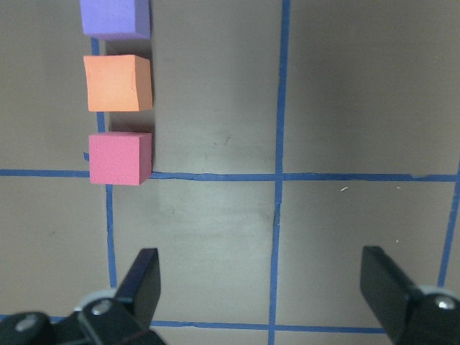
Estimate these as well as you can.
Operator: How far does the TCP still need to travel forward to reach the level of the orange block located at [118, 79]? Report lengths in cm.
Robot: 23.9
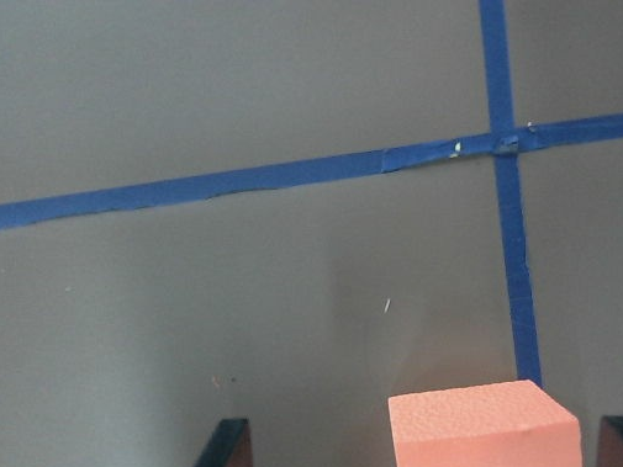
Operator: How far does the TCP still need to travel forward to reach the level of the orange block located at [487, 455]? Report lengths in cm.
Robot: 1.8
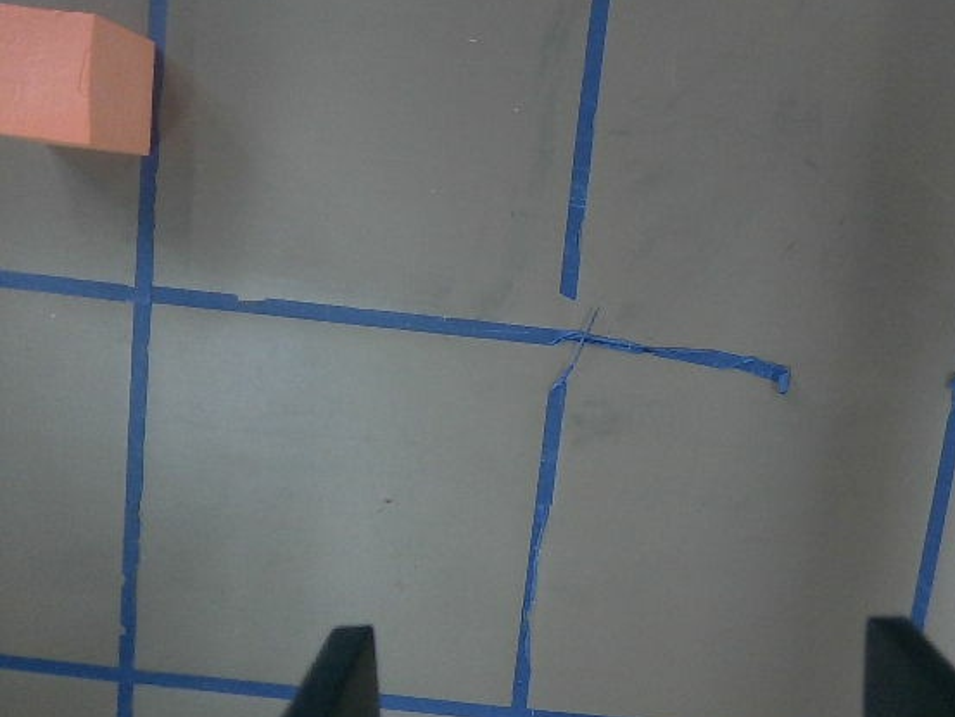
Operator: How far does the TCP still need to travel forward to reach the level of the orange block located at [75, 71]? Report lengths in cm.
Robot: 24.7
